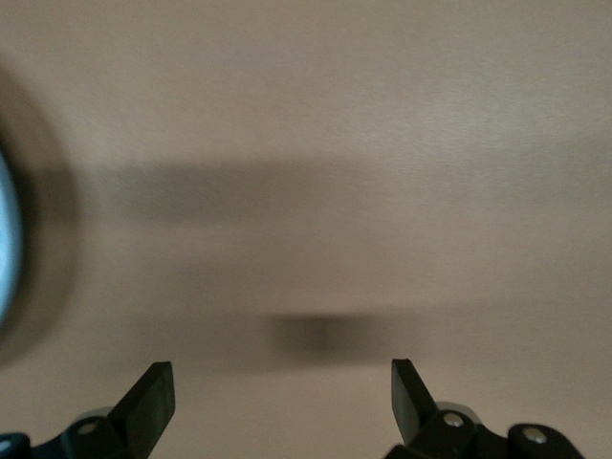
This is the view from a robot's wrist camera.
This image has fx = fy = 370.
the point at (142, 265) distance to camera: 194 millimeters.
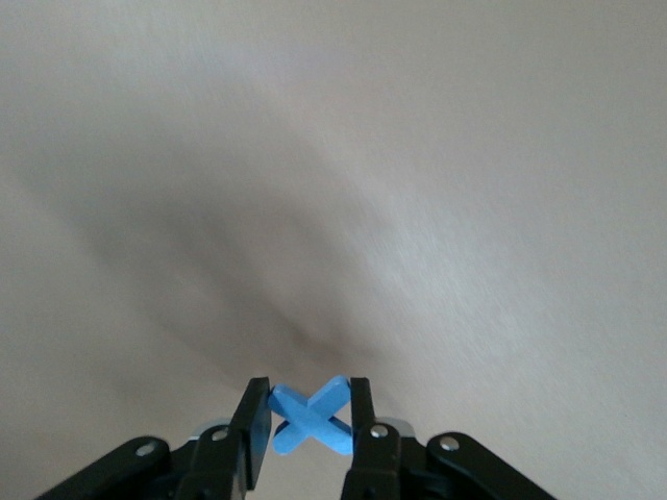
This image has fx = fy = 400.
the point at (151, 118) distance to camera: 170 millimeters.
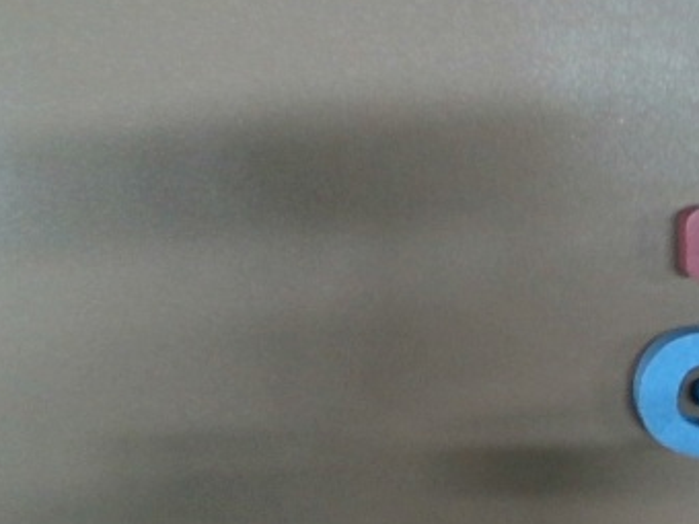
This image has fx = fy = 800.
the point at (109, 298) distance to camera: 214 millimeters.
